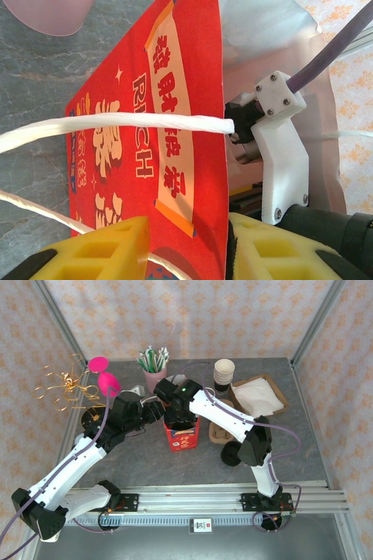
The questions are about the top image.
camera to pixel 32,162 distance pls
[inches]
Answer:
10.9
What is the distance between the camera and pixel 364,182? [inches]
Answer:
24.9
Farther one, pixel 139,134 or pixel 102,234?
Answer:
pixel 139,134
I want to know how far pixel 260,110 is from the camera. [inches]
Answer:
5.1
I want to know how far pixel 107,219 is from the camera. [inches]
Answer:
6.9
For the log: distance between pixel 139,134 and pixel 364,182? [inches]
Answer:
29.0
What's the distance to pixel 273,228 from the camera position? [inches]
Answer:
3.0
